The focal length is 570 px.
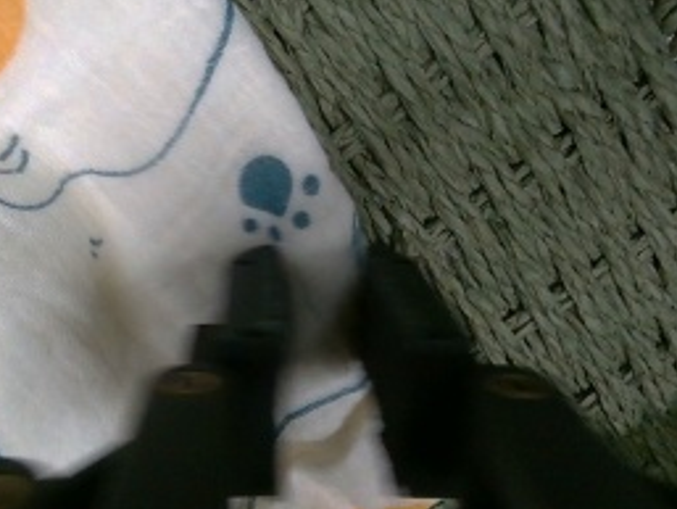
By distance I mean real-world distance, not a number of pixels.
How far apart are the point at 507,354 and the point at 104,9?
0.333ft

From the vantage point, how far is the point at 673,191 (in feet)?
0.399

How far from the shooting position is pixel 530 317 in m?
0.125

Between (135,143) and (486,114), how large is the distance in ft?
0.209

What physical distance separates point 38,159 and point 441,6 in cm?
7.2

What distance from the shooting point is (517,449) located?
0.206 ft

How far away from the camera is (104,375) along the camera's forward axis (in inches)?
3.70

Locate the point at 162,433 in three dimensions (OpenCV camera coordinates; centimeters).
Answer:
(-1.9, 2.0, 6.1)

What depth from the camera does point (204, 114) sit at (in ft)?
0.270

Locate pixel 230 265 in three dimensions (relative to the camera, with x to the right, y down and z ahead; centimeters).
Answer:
(-1.7, 0.2, 8.9)

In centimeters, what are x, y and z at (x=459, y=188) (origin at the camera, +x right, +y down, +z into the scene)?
(2.3, -1.3, 11.4)

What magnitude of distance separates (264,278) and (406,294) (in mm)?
21

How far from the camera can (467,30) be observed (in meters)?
0.104

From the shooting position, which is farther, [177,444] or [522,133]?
[522,133]

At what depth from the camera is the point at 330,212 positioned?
0.091 m

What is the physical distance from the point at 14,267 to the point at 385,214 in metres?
0.065

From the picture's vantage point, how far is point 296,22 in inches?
3.83

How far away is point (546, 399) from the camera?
7.1 centimetres

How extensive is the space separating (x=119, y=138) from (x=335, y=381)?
0.053 metres

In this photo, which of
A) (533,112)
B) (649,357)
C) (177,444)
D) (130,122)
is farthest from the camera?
(649,357)

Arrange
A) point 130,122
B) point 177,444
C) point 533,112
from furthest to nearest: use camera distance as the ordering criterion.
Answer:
point 533,112 → point 130,122 → point 177,444

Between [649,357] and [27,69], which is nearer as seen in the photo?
[27,69]
